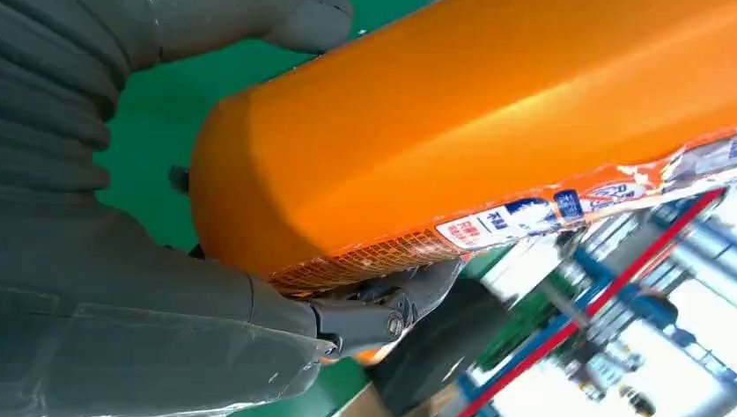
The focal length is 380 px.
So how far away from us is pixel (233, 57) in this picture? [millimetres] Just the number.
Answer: 206
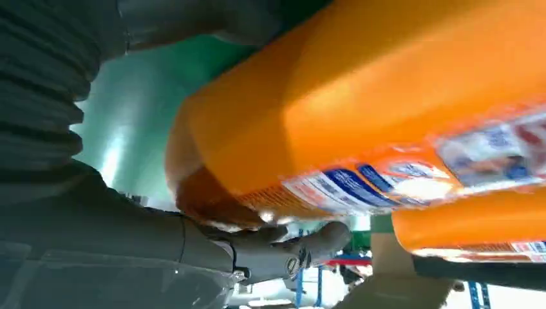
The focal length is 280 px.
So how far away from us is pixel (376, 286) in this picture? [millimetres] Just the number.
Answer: 739
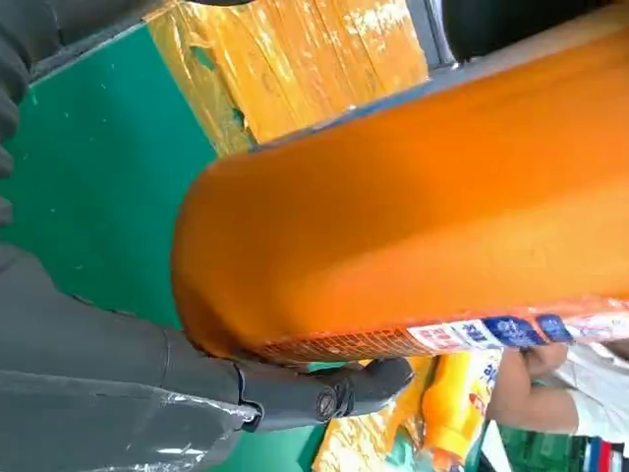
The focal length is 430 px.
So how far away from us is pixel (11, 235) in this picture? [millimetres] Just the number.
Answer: 177
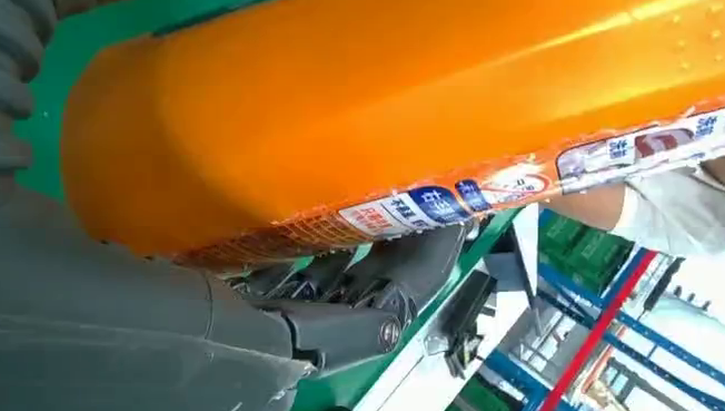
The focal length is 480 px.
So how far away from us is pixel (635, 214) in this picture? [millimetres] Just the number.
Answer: 825
